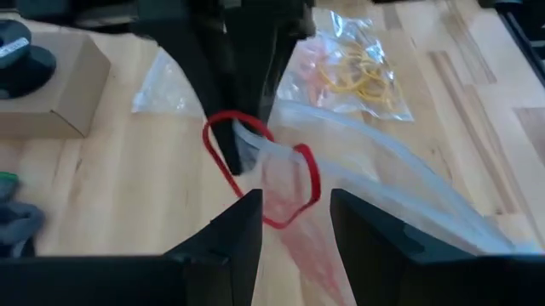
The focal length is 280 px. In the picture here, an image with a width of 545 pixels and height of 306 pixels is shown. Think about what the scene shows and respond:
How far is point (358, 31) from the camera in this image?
367 mm

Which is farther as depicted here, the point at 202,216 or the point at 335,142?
the point at 335,142

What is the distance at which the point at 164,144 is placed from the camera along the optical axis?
0.967 feet

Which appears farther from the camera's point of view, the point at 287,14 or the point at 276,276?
the point at 276,276

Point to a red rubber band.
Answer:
(265,173)

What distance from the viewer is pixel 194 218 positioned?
0.857 ft

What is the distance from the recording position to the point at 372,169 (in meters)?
0.283

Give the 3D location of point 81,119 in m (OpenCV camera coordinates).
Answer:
(-0.204, -0.038, 0.289)

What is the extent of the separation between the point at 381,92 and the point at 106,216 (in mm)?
322

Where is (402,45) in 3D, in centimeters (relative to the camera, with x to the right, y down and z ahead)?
(16.9, -14.5, 36.1)

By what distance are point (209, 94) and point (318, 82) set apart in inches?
8.28

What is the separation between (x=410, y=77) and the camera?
33.7 cm

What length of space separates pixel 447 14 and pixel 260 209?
1.463ft

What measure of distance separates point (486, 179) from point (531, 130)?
91mm

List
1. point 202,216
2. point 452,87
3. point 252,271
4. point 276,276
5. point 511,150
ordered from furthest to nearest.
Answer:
1. point 452,87
2. point 511,150
3. point 202,216
4. point 276,276
5. point 252,271

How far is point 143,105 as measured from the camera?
31.4cm

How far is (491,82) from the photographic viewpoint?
334 millimetres

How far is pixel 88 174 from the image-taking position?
279 mm
